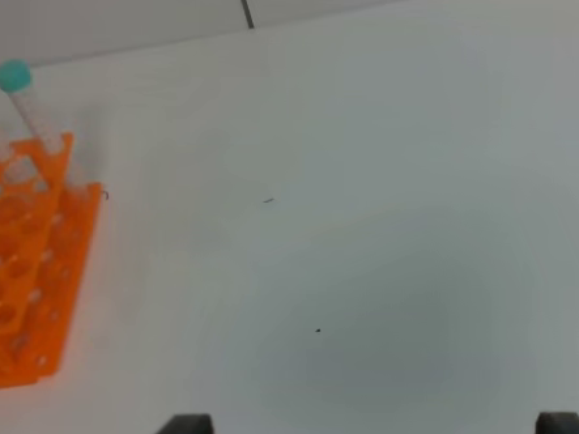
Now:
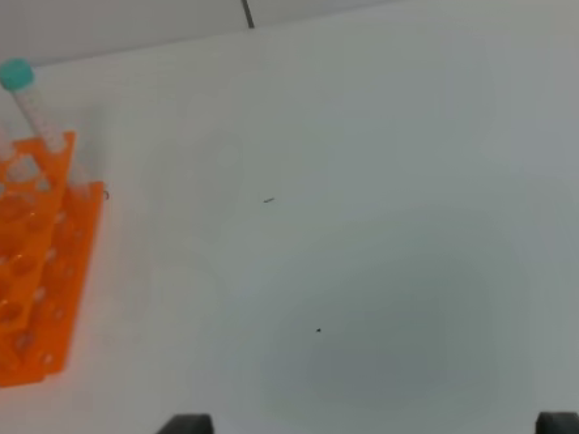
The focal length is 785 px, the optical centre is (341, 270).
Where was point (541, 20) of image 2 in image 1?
[541, 20]
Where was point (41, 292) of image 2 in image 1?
[36, 293]
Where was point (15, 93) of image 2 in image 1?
[12, 94]
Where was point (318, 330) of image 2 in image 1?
[316, 331]
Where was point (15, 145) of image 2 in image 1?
[12, 146]
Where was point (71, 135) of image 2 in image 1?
[68, 136]
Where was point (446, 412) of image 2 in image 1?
[444, 414]
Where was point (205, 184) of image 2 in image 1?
[203, 185]
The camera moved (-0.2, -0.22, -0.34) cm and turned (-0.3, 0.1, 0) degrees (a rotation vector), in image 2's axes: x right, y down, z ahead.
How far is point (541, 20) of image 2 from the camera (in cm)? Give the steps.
Match in image 1: (541, 20)
Lens distortion: small
With the camera's turn undone = (541, 20) rotated by (0.3, -0.1, 0) degrees = (540, 16)
Shift in y = 16 - 20 = -4 px, too small to triangulate
Depth: about 61.7 cm
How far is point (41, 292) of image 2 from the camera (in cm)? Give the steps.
Match in image 1: (36, 293)
Lens distortion: small
With the camera's turn undone = (36, 293) rotated by (0.3, -0.1, 0) degrees = (34, 289)
Shift in x = 34 - 41 = -7 px, too small to triangulate
Depth: about 48.9 cm
